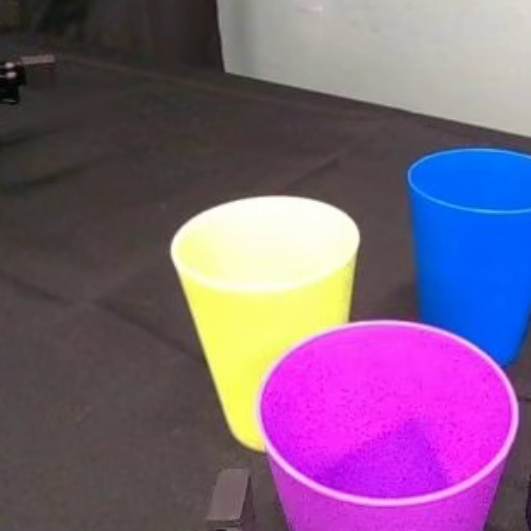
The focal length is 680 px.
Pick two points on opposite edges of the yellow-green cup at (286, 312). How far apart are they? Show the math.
Physical span ≈ 5.6 cm
Opposite edges: (198, 342), (351, 291)
Span in pixels = √((351 − 198)² + (342 − 291)²) = 161 px
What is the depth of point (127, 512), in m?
0.24
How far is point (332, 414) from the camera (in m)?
0.20
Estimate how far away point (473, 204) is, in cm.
31.1
